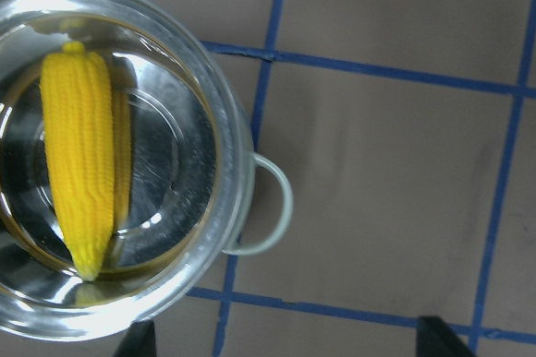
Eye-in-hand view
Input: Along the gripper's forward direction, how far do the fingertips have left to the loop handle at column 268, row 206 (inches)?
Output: The loop handle at column 268, row 206: 9.9 in.
